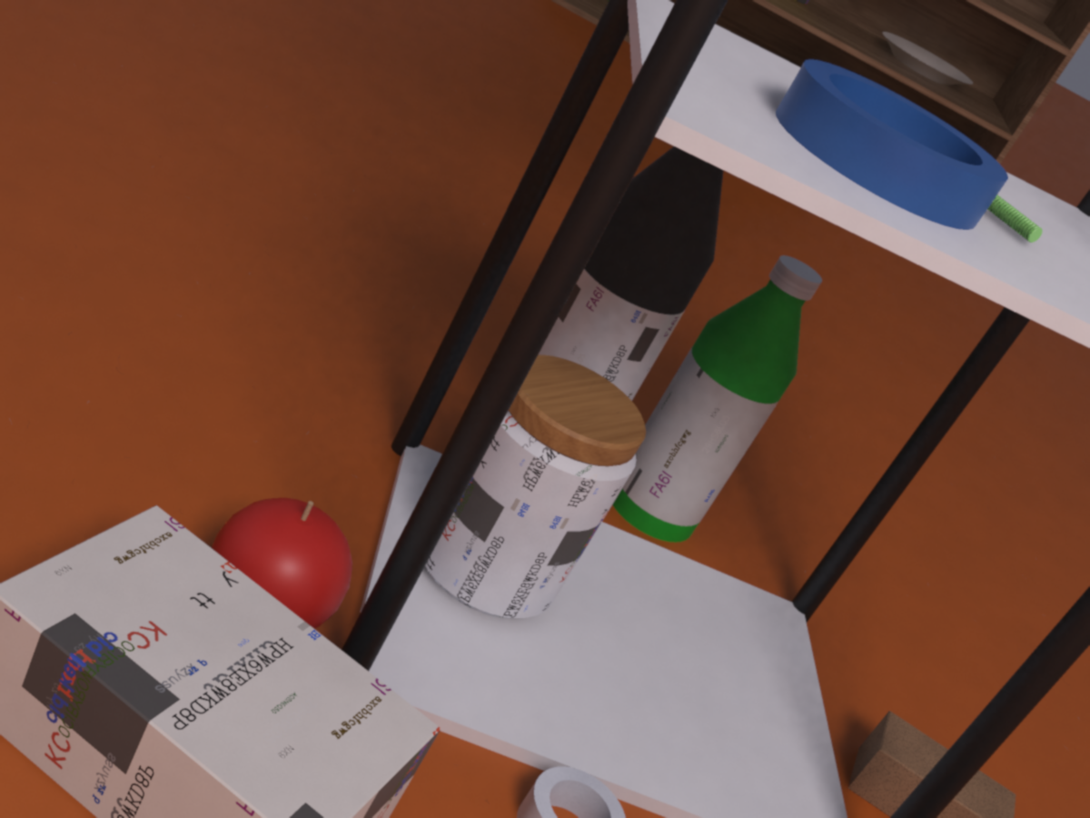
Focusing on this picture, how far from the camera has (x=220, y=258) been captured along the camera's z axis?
917 mm

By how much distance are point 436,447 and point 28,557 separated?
29.4cm

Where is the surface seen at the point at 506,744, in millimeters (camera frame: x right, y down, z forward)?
(-19, 164, 638)

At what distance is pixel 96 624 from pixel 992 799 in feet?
1.651

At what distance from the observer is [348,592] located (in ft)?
2.258

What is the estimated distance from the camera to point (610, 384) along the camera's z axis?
71.4 centimetres

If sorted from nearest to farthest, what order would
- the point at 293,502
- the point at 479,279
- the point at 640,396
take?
1. the point at 293,502
2. the point at 479,279
3. the point at 640,396

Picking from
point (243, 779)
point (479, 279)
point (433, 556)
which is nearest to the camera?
point (243, 779)

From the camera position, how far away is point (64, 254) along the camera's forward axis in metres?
0.832

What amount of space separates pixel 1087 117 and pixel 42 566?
170.10 inches

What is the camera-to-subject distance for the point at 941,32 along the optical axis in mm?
2241

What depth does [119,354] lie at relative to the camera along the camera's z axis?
770 millimetres

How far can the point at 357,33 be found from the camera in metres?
1.481

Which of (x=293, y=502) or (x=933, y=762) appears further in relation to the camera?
(x=933, y=762)

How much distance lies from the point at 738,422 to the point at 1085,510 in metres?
0.618

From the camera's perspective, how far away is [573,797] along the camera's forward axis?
0.626 meters

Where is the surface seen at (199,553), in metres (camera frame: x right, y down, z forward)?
(-0.151, 0.063, 0.569)

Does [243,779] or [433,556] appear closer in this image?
[243,779]

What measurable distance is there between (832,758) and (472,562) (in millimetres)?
241

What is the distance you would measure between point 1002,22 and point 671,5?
175.6 cm

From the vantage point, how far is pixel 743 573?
88.8 cm

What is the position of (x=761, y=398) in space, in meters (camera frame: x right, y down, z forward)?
(0.136, -0.007, 0.821)
